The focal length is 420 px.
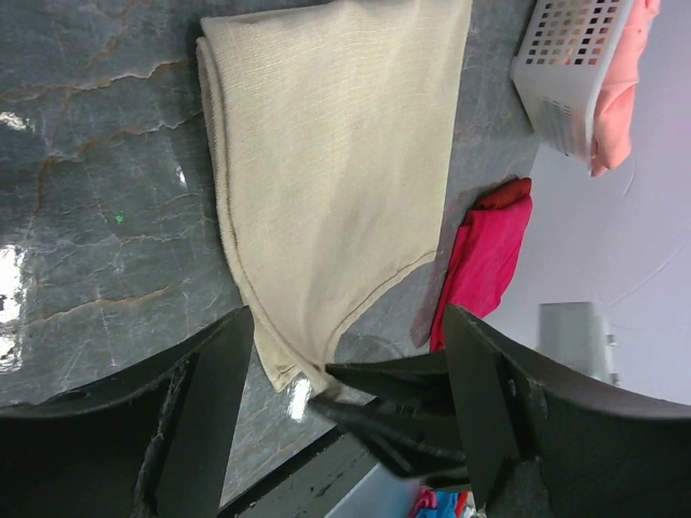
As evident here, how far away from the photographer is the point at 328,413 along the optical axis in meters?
0.27

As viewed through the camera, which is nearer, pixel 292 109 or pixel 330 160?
pixel 292 109

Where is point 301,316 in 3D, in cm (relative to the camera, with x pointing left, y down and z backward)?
(3.5, 4.0, -30.1)

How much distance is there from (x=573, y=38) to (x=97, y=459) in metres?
0.54

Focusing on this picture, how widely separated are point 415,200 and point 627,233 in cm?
58.6

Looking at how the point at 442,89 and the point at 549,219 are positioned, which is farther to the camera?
the point at 549,219

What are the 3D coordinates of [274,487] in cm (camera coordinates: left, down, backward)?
(6.8, 19.9, -37.0)

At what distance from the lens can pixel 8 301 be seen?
0.15 m

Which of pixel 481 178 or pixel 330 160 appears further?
pixel 481 178

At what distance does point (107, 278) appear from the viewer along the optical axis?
17.6cm

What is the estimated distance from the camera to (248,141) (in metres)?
0.20

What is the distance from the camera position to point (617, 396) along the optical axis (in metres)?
0.07

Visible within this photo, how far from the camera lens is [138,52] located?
0.15 meters

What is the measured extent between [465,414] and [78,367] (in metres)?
0.16

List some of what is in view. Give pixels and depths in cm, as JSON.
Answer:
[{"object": "red cloth", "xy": [486, 259], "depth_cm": 60.0}, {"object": "beige napkin", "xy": [334, 161], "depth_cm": 26.4}, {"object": "white basket", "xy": [561, 66], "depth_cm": 45.2}]

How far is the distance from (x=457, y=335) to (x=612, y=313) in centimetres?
79.2

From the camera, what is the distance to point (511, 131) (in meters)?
0.60

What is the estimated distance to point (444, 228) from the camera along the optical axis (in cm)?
50.1
